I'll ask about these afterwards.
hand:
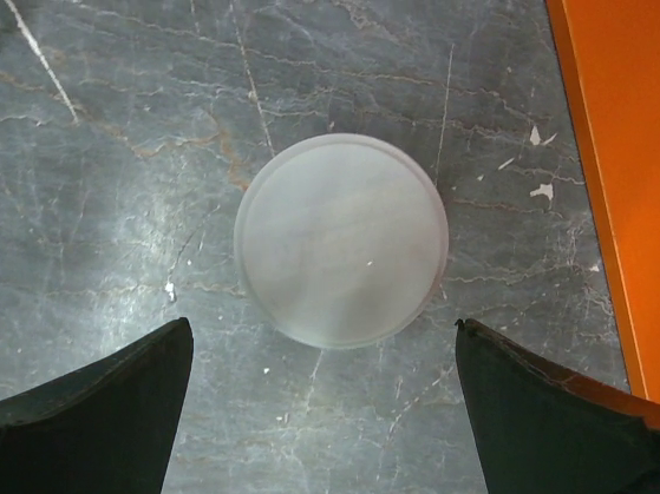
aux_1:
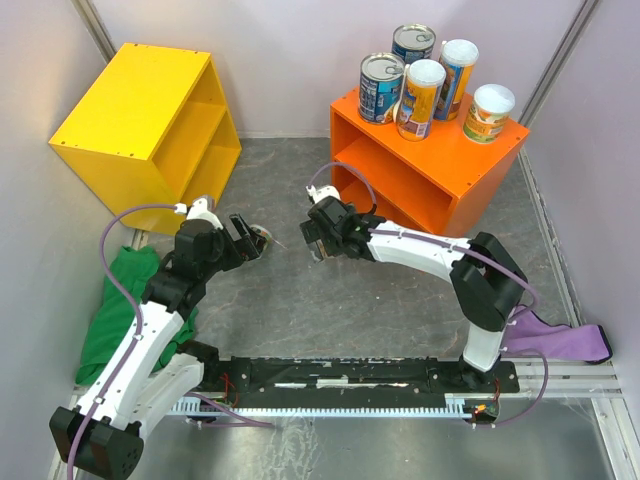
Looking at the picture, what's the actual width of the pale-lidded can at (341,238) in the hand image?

6.5 centimetres

